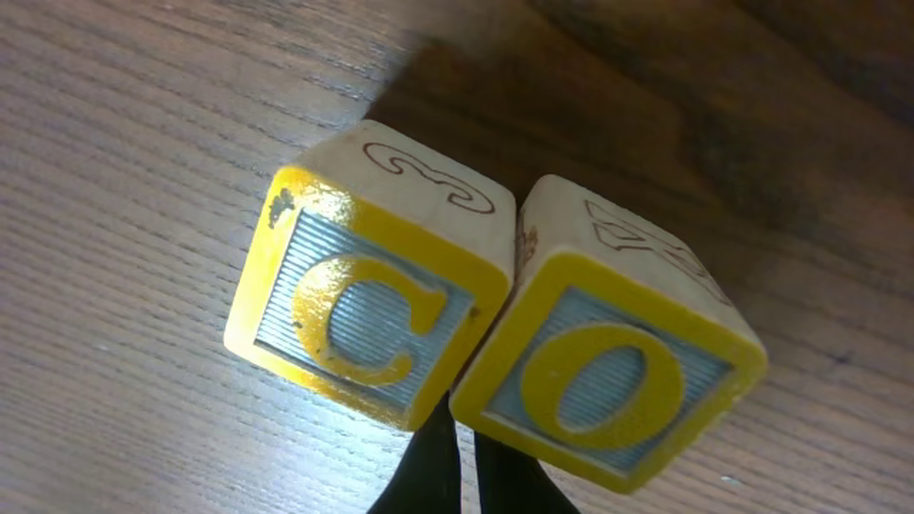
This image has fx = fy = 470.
For a two-finger grasp, how wide is the block located at [379, 271]?

0.029 m

Estimate how far from the lens the block located at [379, 271] is.

0.054 m

